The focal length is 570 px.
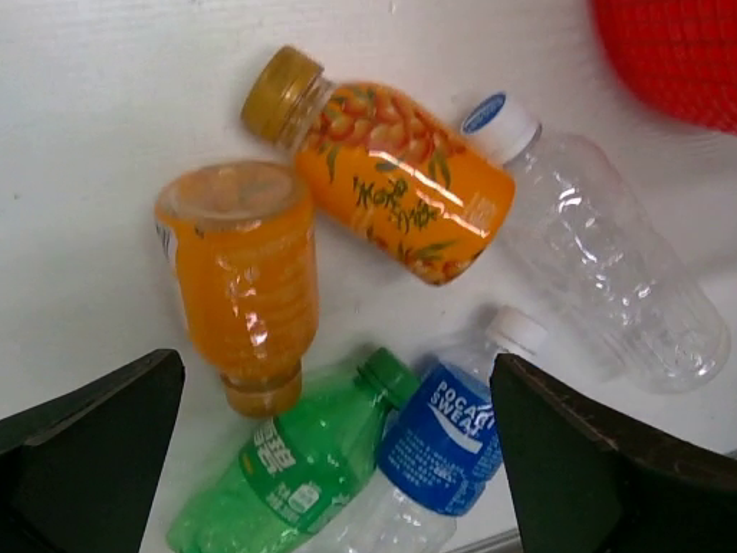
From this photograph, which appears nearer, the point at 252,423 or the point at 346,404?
the point at 346,404

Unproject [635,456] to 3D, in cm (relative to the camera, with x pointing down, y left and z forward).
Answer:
(2.6, -3.8, 8.0)

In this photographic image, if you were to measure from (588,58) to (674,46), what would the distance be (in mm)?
47

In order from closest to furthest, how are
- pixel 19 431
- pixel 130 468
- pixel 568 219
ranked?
pixel 19 431
pixel 130 468
pixel 568 219

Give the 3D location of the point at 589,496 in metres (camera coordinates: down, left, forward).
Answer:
(0.035, -0.035, 0.088)

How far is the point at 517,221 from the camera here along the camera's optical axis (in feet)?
0.99

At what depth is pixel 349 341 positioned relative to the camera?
0.32m

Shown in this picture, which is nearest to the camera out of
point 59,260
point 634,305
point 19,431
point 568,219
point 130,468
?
point 19,431

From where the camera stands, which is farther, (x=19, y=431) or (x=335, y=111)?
(x=335, y=111)

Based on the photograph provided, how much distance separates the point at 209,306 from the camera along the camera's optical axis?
22.5 centimetres

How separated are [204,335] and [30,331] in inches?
3.85

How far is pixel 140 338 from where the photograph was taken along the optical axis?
0.28 meters

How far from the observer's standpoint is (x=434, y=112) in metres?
0.29

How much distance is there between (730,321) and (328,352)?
295mm

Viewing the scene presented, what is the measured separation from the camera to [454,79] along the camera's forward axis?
11.39 inches

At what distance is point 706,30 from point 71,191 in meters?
0.29

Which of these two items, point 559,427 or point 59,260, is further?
point 59,260

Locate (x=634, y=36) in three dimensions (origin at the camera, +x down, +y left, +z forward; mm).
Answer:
(-119, -133, 288)

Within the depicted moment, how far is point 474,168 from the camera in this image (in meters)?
0.24

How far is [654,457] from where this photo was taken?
80 millimetres

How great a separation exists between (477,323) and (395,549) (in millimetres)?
140

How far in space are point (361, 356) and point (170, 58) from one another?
0.18 metres

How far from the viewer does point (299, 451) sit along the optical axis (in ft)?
0.89
